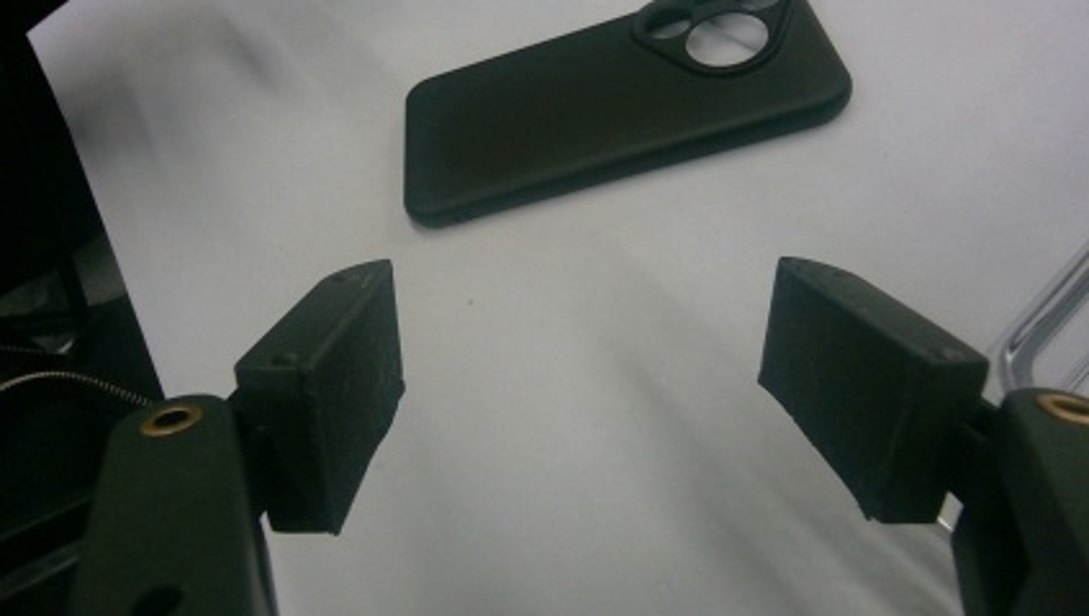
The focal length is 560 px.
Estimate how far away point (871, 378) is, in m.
0.078
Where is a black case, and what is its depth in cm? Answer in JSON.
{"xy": [625, 106], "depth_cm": 20.4}
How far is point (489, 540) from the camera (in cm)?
15.8
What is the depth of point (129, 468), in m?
0.061
